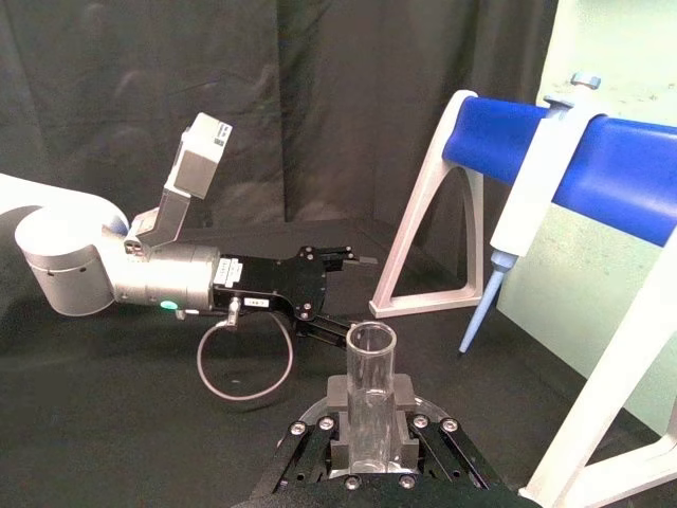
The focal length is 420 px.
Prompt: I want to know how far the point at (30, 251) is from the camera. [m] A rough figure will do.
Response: 0.31

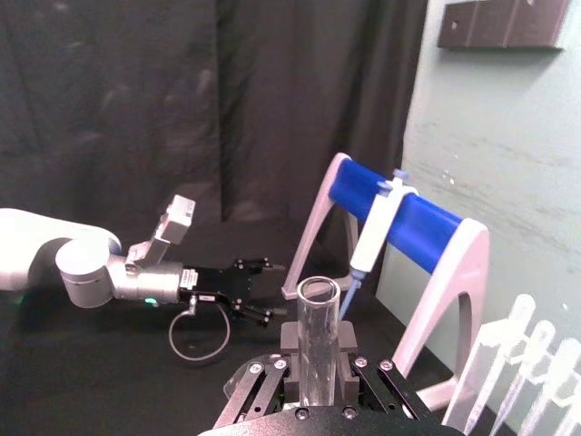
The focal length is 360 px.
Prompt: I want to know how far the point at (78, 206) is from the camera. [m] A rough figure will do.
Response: 0.80

